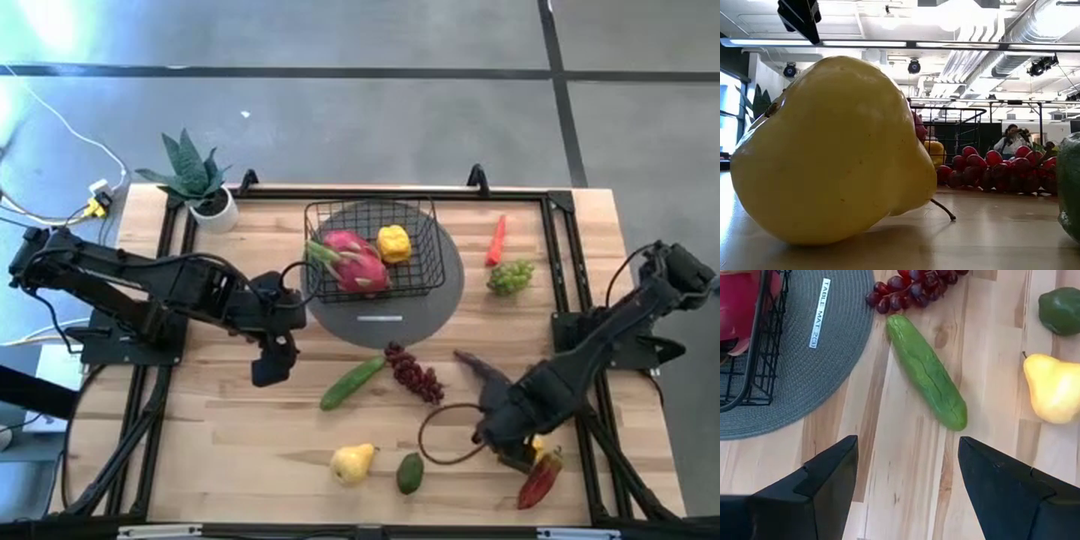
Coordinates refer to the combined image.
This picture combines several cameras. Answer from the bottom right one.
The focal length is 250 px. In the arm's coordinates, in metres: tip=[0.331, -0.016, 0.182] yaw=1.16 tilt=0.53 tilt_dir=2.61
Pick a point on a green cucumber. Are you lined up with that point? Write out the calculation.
Green cucumber: pixel (926, 371)
Spot straight below the gripper: (888, 449)
Error right in the image ≈ 0.040 m
Error up in the image ≈ 0.087 m
Image right, in the arm's axes = (cos(yaw), sin(yaw)) = (cos(1.16), sin(1.16)) = (0.399, 0.917)
Image up, in the arm's axes = (-sin(yaw), cos(yaw)) = (-0.917, 0.399)
Move = error right × image right + error up × image up = 0.040 × (0.399, 0.917) + 0.087 × (-0.917, 0.399) = (-0.064, 0.071) m
New position = tip + move = (0.331, -0.016) + (-0.064, 0.071) = (0.267, 0.055) m
Length of the move = √((-0.064)² + 0.071²) = 0.096 m
Lined up (within 0.02 m)? 0.096 ≥ 0.02, so no
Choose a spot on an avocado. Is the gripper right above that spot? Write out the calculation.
Avocado: pixel (1069, 310)
Spot straight below the gripper: (888, 449)
Error right in the image ≈ 0.219 m
Error up in the image ≈ 0.165 m
Image right, in the arm's axes = (cos(yaw), sin(yaw)) = (cos(1.16), sin(1.16)) = (0.399, 0.917)
Image up, in the arm's axes = (-sin(yaw), cos(yaw)) = (-0.917, 0.399)
Move = error right × image right + error up × image up = 0.219 × (0.399, 0.917) + 0.165 × (-0.917, 0.399) = (-0.064, 0.267) m
New position = tip + move = (0.331, -0.016) + (-0.064, 0.267) = (0.267, 0.251) m
Length of the move = √((-0.064)² + 0.267²) = 0.275 m
Lined up (within 0.02 m)? 0.275 ≥ 0.02, so no
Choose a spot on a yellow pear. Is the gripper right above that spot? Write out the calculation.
Yellow pear: pixel (1063, 386)
Spot straight below the gripper: (888, 449)
Error right in the image ≈ 0.185 m
Error up in the image ≈ 0.065 m
Image right, in the arm's axes = (cos(yaw), sin(yaw)) = (cos(1.16), sin(1.16)) = (0.399, 0.917)
Image up, in the arm's axes = (-sin(yaw), cos(yaw)) = (-0.917, 0.399)
Move = error right × image right + error up × image up = 0.185 × (0.399, 0.917) + 0.065 × (-0.917, 0.399) = (0.014, 0.196) m
New position = tip + move = (0.331, -0.016) + (0.014, 0.196) = (0.345, 0.180) m
Length of the move = √(0.014² + 0.196²) = 0.196 m
Lined up (within 0.02 m)? 0.196 ≥ 0.02, so no
